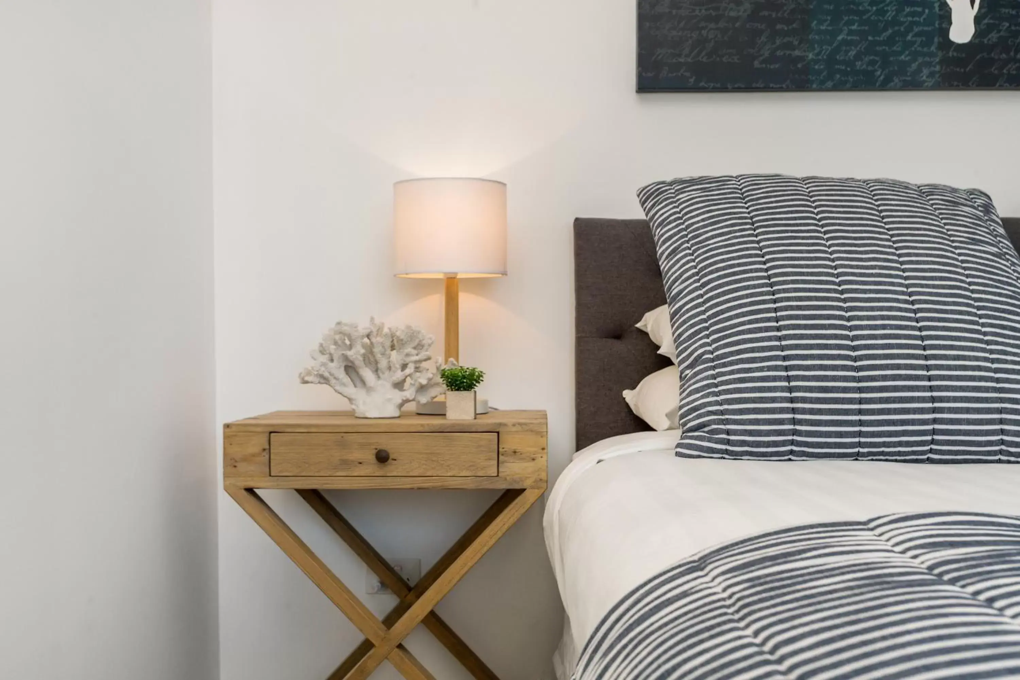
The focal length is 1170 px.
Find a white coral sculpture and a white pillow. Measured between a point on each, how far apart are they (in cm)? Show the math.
White coral sculpture: pixel (375, 367), depth ~ 210.9 cm
White pillow: pixel (657, 399), depth ~ 206.9 cm
Offset across the image ~ 50.4 cm
Depth offset = 210.9 - 206.9 = 4.0 cm
Straight-line distance = sqrt(offset across the image**2 + depth offset**2) = sqrt(50.4**2 + 4.0**2) = 50.6 cm
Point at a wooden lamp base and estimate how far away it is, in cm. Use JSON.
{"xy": [451, 319], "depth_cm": 226.1}
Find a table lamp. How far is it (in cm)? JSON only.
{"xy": [450, 236], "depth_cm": 216.7}
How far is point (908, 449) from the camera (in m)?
1.725
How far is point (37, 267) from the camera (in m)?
1.769
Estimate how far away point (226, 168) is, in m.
2.405
